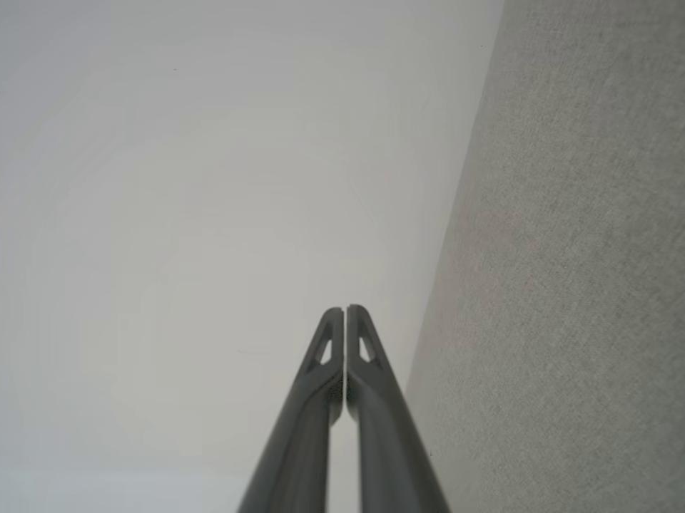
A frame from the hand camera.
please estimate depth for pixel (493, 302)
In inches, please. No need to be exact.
11 inches
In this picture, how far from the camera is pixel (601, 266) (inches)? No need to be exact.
7 inches
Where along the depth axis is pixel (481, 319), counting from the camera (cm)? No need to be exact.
29 centimeters
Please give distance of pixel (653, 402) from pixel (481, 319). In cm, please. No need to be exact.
15 centimeters
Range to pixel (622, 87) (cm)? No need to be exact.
16 centimeters
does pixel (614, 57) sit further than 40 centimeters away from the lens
no
